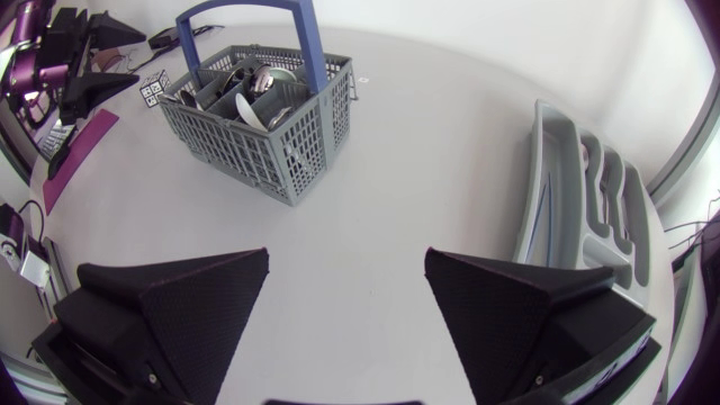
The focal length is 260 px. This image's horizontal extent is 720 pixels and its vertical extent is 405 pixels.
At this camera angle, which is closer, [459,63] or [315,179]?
[315,179]

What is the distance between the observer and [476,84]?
0.455 m

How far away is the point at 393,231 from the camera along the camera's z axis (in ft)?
0.897

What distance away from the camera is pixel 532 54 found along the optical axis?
1.490 feet

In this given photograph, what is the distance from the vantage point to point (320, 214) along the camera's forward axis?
288 millimetres

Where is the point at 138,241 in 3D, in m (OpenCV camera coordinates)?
(-0.296, 0.073, 0.263)

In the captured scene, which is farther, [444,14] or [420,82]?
[444,14]

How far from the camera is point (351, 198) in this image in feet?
0.980

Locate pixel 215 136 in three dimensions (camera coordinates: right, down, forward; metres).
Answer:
(-0.139, -0.055, 0.234)

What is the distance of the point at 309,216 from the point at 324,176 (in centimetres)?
6.0

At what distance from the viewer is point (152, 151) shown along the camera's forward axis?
1.199 ft

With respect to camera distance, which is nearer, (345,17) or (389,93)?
(389,93)

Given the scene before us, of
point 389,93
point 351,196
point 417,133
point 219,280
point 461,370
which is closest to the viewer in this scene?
point 219,280

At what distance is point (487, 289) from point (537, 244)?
267 millimetres

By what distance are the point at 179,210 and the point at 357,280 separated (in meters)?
0.251

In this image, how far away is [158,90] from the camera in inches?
17.25

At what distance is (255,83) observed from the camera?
0.252 m

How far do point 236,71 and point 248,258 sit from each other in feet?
0.792

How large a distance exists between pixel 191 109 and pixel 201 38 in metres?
0.792

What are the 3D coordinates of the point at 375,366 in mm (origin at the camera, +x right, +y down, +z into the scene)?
(23, 161, 192)

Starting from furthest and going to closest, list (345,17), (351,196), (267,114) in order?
(345,17), (351,196), (267,114)

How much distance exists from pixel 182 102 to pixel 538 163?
43.7 centimetres

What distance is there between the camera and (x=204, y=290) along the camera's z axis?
63mm
